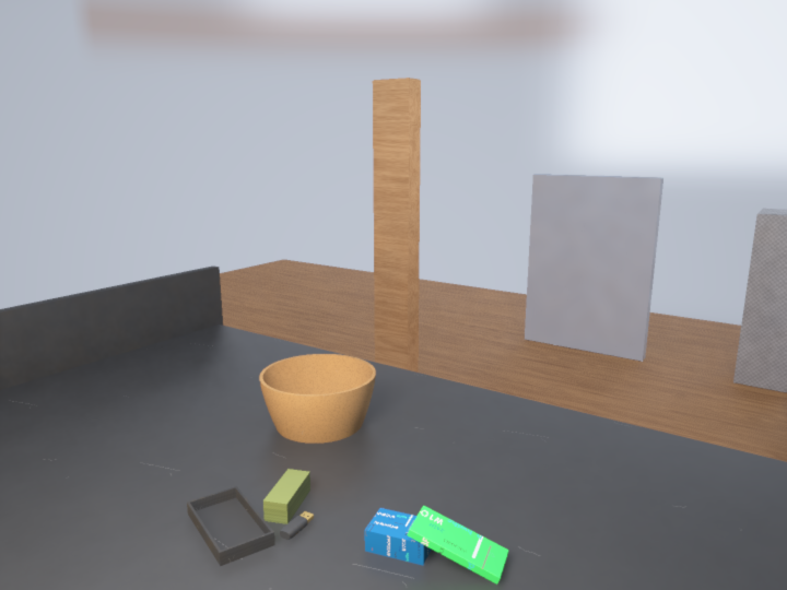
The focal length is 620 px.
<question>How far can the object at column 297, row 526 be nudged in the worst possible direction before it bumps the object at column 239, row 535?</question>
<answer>About 0.009 m</answer>
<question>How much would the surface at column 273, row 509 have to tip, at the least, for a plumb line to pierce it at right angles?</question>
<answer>About 90 deg</answer>
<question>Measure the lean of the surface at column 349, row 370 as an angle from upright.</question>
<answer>About 11 deg</answer>
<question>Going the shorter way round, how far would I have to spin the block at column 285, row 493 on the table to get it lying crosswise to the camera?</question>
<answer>About 77 deg</answer>
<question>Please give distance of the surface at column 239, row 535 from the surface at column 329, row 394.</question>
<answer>About 0.216 m</answer>
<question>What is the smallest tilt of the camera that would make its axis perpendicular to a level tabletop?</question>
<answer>About 76 deg</answer>
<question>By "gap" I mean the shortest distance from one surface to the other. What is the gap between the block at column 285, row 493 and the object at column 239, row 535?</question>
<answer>About 0.007 m</answer>
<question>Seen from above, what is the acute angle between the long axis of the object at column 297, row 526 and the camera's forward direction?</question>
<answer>About 30 deg</answer>
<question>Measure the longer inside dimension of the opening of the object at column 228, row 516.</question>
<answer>About 0.098 m</answer>
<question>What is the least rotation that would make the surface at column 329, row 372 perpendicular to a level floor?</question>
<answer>About 12 deg</answer>
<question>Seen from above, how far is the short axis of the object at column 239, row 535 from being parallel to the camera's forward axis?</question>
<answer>About 56 deg</answer>
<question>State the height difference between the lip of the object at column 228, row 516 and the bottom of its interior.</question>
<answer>About 0.013 m</answer>
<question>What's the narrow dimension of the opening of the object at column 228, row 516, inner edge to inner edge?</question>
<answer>About 0.051 m</answer>
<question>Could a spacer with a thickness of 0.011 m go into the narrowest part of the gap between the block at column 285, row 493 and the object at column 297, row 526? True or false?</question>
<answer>False</answer>
